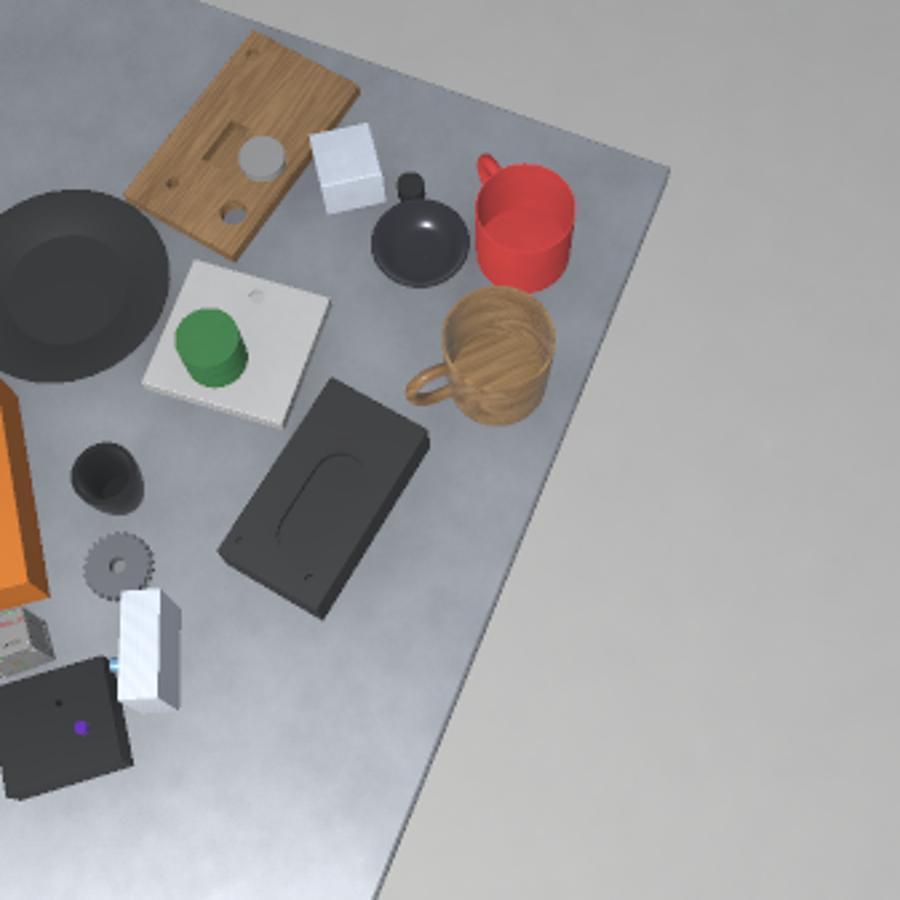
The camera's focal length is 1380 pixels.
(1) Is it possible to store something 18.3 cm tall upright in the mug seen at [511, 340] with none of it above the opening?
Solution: No
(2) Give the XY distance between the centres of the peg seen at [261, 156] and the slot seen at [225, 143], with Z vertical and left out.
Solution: Approximately 3.8 cm
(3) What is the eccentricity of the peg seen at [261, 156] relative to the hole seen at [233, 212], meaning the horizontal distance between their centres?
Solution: Approximately 5.3 cm
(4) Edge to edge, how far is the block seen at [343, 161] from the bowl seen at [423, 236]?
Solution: Approximately 1.9 cm
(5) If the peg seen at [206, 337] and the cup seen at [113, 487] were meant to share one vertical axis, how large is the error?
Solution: Approximately 12.6 cm
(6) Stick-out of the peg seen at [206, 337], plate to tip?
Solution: Approximately 4.5 cm
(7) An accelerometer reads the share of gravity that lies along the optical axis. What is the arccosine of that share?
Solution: Approximately 18°
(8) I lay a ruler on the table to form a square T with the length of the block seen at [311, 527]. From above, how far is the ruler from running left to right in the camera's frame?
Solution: Approximately 34°
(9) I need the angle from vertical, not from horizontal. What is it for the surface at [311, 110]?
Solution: Approximately 90°
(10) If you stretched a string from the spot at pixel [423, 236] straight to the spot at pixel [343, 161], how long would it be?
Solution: Approximately 9.1 cm
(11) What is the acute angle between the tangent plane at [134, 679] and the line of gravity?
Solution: Approximately 90°
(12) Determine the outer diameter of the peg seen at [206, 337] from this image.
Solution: Approximately 4.9 cm
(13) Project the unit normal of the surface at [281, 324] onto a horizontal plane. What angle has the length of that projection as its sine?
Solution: Approximately 0°
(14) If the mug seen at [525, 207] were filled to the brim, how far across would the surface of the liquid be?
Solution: Approximately 7.7 cm
